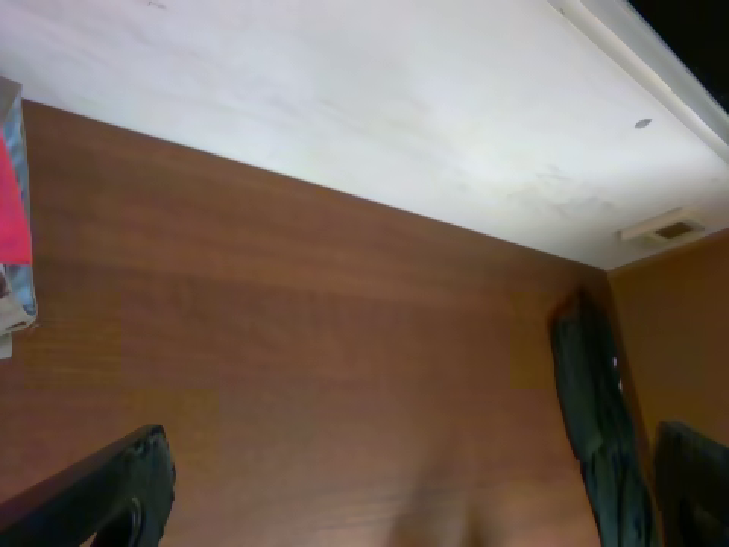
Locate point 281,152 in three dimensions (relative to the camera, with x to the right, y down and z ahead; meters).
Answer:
(-0.096, -0.142, 0.594)

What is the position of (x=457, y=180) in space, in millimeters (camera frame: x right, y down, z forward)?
(132, -131, 684)

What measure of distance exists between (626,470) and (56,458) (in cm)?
92.1

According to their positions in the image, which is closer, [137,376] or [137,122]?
[137,376]

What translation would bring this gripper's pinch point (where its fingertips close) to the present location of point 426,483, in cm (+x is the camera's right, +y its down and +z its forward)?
(7.0, 23.4, 52.5)

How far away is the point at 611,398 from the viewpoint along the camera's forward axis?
93.3 cm

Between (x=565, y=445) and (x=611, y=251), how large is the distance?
440mm

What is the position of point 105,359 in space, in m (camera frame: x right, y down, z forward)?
(-0.225, 0.075, 0.454)

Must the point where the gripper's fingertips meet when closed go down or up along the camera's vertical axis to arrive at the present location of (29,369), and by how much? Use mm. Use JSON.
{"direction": "down", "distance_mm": 43}

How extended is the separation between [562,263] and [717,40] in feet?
1.958

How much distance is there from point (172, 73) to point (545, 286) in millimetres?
758

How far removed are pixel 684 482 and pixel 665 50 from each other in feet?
1.737

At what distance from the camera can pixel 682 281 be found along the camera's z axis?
3.328ft

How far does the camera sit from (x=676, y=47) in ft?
1.589

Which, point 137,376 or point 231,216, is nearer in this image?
point 137,376

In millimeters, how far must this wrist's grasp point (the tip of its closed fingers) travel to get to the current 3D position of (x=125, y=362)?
432

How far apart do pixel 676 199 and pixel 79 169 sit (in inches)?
33.79

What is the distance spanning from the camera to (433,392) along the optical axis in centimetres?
67.8

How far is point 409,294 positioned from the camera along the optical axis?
28.01 inches

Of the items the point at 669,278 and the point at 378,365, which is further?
the point at 669,278

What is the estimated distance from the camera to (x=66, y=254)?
1.519 feet

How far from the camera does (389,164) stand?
24.95 inches

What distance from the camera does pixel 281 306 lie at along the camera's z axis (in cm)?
57.9

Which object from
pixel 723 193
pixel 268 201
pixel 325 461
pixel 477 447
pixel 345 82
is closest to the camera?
pixel 345 82

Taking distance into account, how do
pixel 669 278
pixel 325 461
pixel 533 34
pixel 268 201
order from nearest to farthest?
1. pixel 533 34
2. pixel 325 461
3. pixel 268 201
4. pixel 669 278

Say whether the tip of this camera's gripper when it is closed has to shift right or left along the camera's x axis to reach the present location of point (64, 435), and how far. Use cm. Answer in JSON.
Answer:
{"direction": "left", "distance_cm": 24.8}

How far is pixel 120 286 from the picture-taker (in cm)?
48.2
